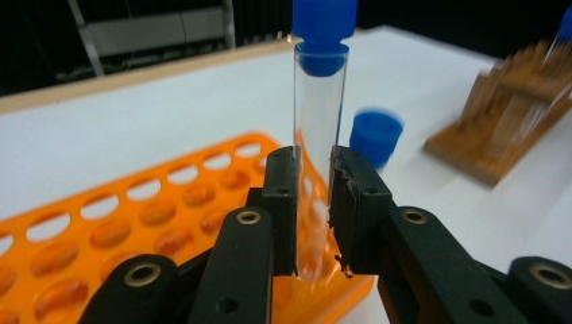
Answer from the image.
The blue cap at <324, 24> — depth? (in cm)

It's about 6.2 centimeters away.

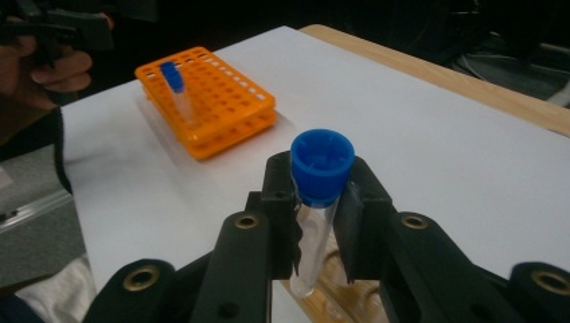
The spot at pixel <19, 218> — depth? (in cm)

It's about 121.8 centimeters away.

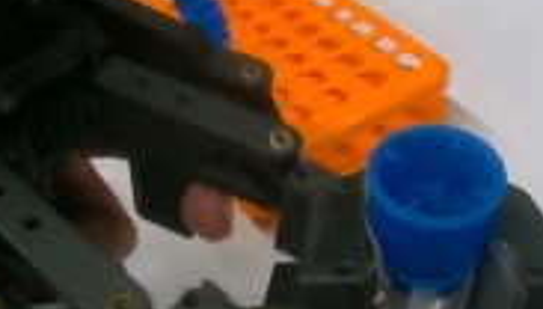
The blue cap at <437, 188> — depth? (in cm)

It's about 8.0 centimeters away.

